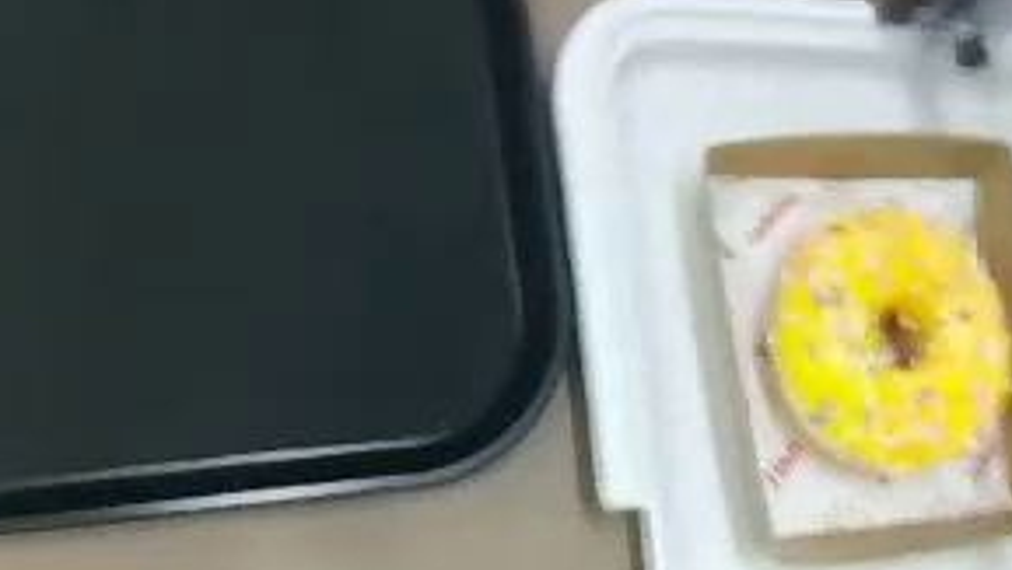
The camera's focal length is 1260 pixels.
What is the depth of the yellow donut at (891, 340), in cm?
42.8
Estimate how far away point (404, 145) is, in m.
0.41
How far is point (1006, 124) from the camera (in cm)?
48.8
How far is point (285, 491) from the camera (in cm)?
38.2
